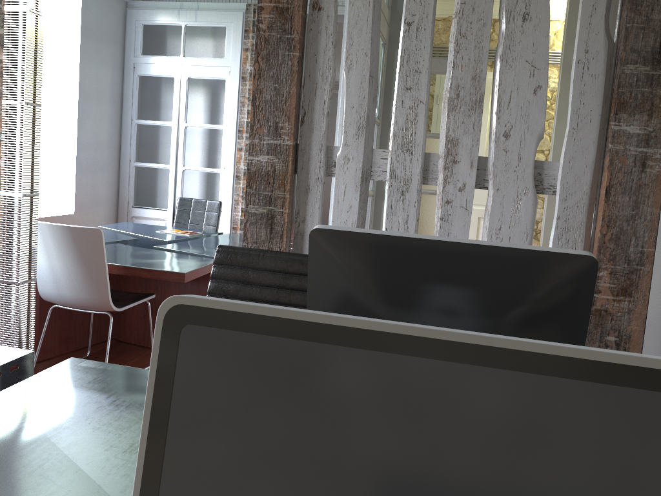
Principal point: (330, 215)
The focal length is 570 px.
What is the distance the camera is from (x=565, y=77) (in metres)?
4.13

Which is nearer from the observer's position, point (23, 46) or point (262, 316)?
point (262, 316)

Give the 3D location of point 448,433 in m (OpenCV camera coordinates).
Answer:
(0.08, 0.15, 0.40)

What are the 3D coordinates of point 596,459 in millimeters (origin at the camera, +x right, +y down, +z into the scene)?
(176, 161, 379)

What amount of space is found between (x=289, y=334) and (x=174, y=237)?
4211 mm

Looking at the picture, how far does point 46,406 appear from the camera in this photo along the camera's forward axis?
1295mm

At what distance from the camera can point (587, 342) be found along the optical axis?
198 centimetres

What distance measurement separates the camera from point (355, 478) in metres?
0.41

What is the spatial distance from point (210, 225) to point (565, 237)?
11.8ft

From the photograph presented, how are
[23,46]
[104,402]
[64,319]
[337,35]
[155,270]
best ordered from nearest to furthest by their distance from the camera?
[104,402]
[23,46]
[155,270]
[64,319]
[337,35]

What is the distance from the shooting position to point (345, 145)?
216 centimetres

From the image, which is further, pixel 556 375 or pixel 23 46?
pixel 23 46

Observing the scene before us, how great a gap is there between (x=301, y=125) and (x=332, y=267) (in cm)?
125

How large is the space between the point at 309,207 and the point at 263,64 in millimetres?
569

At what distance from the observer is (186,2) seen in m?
5.63

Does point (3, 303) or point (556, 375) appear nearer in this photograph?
point (556, 375)

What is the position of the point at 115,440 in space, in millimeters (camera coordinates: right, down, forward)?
(-440, 459, 1167)

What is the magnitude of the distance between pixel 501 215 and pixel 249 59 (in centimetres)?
401

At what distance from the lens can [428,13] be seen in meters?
2.06

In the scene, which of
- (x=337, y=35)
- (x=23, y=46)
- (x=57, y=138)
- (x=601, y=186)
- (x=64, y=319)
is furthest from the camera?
(x=337, y=35)

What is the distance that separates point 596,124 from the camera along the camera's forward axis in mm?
1964

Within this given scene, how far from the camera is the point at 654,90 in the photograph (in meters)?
1.88

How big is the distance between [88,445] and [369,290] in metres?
0.66
